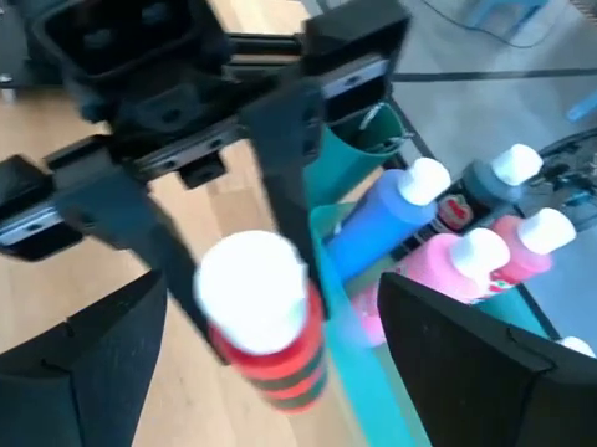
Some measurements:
- Turned upside down, would this picture show the pink bottle seen at (537, 235) on the gripper's right?
- no
- If the image were flipped left-to-right, on which side of the pink bottle seen at (537, 235) would the red bottle seen at (259, 299) be, left or right?
- right
- Suppose a person claims the pink bottle seen at (537, 235) is closer to the lens than the red bottle seen at (259, 299). Is that person wrong or right?
- wrong
